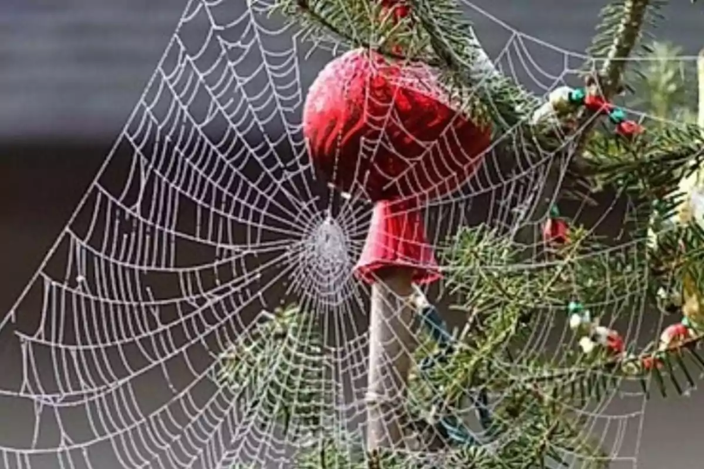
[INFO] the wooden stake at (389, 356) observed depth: 111.4 cm.
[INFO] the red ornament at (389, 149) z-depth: 108.5 cm.
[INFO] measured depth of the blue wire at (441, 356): 111.7 cm.
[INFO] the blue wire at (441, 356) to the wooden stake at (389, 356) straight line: 2.8 cm.
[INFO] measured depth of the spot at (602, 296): 103.6 cm.
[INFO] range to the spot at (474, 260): 108.8 cm.
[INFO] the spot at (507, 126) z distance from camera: 104.3 cm.
